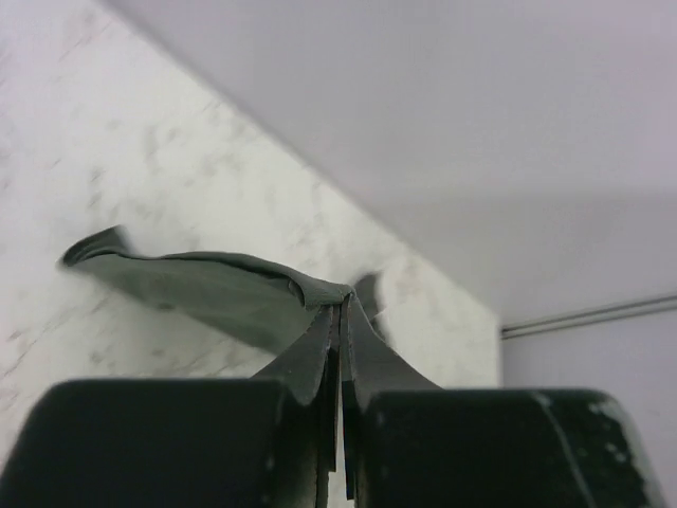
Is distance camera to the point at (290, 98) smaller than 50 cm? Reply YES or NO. NO
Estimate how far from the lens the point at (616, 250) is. about 77.7 cm
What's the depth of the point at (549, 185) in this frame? about 68.0 cm
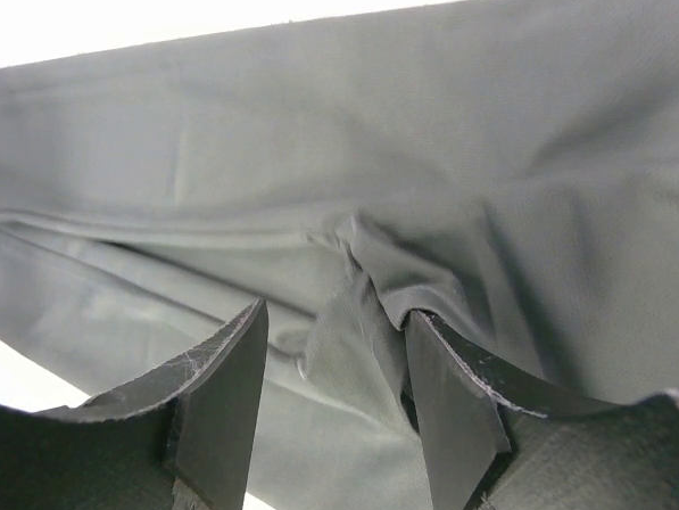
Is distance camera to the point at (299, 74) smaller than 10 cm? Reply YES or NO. NO
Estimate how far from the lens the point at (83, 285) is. about 29.1 cm
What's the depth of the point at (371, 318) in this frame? about 17.2 cm
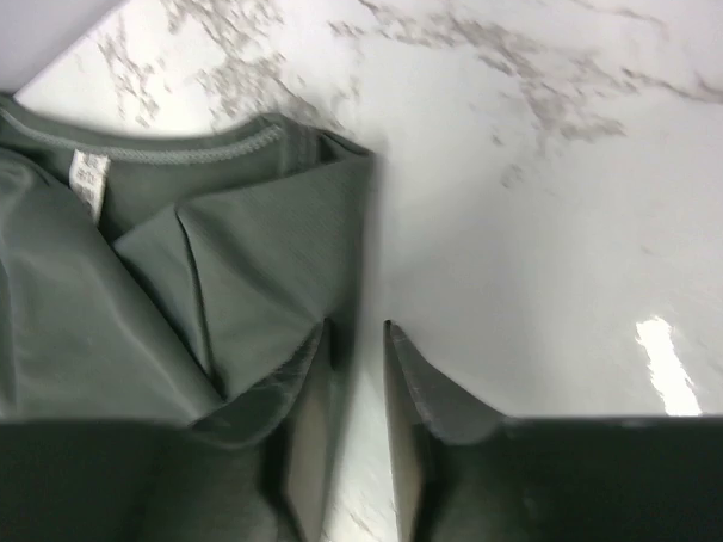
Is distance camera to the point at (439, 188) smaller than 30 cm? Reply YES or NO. YES
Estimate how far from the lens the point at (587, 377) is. about 13.2 cm
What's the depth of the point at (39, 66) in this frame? about 20.6 cm
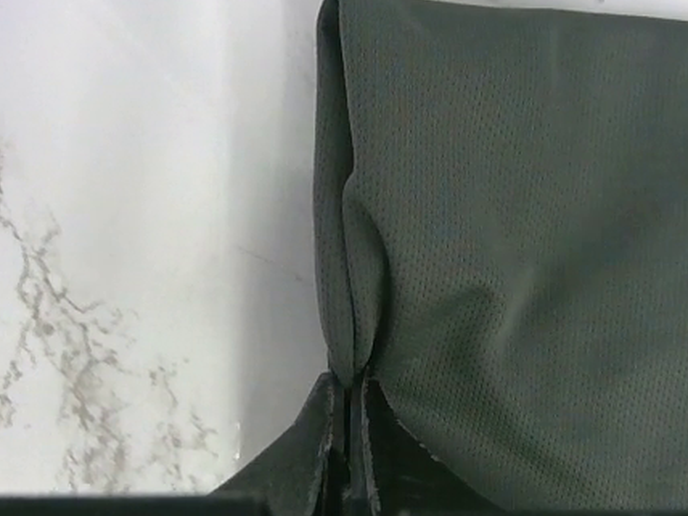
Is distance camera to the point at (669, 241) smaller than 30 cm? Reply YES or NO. YES
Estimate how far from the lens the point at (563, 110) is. about 15.0 cm
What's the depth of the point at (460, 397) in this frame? about 14.7 cm
